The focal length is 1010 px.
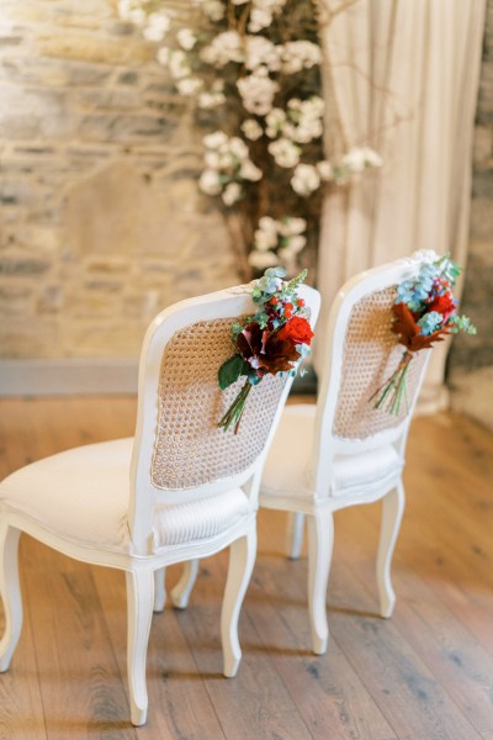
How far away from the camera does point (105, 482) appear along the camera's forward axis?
251 cm

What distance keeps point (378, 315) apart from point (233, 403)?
1.71ft

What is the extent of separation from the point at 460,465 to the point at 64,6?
2.68 m

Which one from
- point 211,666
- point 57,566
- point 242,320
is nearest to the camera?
point 242,320

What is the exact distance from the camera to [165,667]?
269 centimetres

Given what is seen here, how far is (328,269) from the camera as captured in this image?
4871 millimetres

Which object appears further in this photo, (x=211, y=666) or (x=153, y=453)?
(x=211, y=666)

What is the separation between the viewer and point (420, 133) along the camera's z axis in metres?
4.68

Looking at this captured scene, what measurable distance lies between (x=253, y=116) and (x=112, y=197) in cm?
77

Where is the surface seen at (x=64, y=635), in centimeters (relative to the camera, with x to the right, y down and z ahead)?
(-51, 74, 281)

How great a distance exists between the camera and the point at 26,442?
425cm

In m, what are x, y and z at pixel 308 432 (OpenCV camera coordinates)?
(0.18, 0.18, 2.98)

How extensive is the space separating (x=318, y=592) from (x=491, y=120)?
2.99m

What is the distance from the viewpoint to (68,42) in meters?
4.55

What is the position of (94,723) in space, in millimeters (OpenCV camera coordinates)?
(-368, 853, 2430)

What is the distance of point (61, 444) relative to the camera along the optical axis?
4.26m

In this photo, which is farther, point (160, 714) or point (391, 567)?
point (391, 567)

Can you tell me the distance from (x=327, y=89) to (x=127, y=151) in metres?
0.98

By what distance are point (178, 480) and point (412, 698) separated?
34.4 inches

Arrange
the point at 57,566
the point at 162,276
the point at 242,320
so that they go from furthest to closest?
the point at 162,276
the point at 57,566
the point at 242,320

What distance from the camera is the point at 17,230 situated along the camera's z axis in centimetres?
473

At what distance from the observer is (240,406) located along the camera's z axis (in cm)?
232

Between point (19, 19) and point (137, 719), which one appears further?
point (19, 19)
